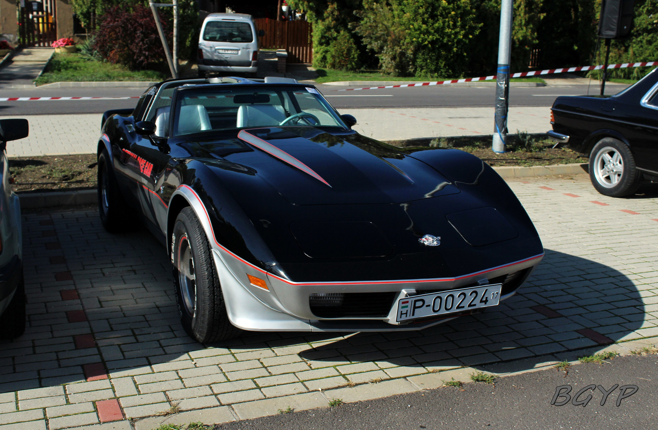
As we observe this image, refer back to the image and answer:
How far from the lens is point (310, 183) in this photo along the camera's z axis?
3461 mm

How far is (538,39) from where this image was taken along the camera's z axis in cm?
3061

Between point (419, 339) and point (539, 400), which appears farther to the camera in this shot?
point (419, 339)

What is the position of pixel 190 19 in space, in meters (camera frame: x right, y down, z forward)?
(-5.37, -7.57, 23.23)

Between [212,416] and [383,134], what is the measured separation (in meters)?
8.45

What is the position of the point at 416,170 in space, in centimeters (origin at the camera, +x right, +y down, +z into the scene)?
(56, -29, 385)

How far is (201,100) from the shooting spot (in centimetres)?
457

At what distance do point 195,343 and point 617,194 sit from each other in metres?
5.74

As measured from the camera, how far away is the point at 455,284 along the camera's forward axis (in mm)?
3043

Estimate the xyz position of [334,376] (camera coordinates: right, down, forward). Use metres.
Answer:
(0.03, 0.87, 3.21)

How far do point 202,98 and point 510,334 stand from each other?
2.80 meters

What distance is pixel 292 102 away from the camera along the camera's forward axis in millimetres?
4832

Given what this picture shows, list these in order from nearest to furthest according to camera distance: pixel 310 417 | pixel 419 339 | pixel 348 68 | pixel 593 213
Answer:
pixel 310 417 → pixel 419 339 → pixel 593 213 → pixel 348 68

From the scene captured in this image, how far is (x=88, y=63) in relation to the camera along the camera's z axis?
72.7ft

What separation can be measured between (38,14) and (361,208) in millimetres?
29105

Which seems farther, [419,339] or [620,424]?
[419,339]

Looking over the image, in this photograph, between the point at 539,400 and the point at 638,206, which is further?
the point at 638,206

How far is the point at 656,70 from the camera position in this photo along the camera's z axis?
271 inches

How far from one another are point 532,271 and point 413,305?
2.94 feet

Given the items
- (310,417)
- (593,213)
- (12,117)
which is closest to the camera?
(310,417)

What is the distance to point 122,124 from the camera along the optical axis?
5.36m

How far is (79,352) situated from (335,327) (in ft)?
4.93

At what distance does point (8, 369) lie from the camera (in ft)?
10.4
